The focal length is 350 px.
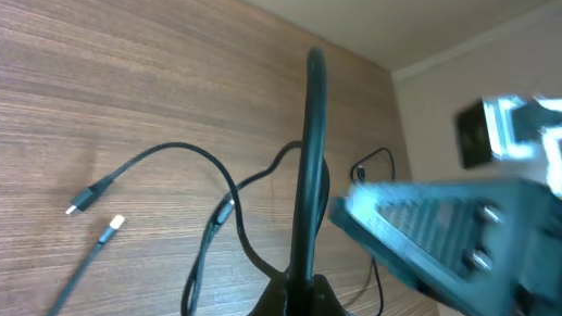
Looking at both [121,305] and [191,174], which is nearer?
[121,305]

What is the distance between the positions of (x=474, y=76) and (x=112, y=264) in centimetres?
80.3

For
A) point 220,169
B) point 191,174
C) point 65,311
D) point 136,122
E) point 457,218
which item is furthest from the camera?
point 220,169

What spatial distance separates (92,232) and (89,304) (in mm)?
69

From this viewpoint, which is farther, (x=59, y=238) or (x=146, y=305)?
(x=146, y=305)

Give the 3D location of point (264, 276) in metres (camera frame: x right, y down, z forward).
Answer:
(-0.022, 0.167, 0.494)

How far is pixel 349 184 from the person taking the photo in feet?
2.245

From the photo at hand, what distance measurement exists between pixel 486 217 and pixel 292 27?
1.979 feet

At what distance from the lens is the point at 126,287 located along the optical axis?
37.3 cm

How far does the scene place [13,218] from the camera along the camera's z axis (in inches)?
12.89

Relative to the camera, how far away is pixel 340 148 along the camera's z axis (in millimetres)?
693

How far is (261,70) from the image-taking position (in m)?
0.596

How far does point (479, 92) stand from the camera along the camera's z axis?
2.541 feet

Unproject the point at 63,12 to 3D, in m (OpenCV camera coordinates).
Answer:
(-0.239, -0.161, 0.404)

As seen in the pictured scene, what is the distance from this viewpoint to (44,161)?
13.95 inches

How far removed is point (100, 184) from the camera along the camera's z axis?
38.2cm

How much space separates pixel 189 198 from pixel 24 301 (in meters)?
0.188

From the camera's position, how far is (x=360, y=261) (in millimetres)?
647

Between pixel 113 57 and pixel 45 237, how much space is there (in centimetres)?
21.6

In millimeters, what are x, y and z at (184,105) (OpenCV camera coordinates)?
(-127, -69, 478)

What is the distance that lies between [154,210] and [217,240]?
0.091 m

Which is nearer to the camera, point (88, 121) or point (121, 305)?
point (121, 305)

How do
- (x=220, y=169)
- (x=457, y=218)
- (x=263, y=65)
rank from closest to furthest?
(x=457, y=218)
(x=220, y=169)
(x=263, y=65)
